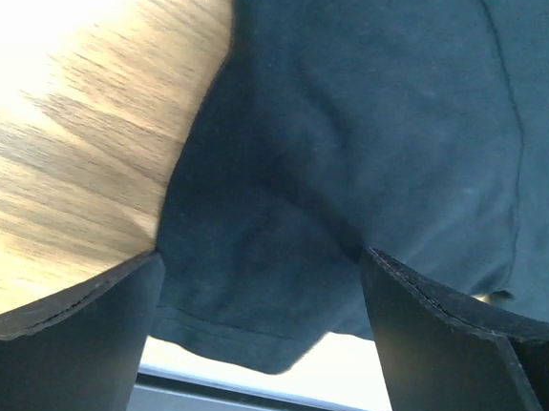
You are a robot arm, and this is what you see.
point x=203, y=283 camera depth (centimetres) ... 15.9
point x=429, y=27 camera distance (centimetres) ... 12.1
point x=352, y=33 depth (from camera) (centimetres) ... 11.7
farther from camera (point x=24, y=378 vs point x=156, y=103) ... point x=156, y=103
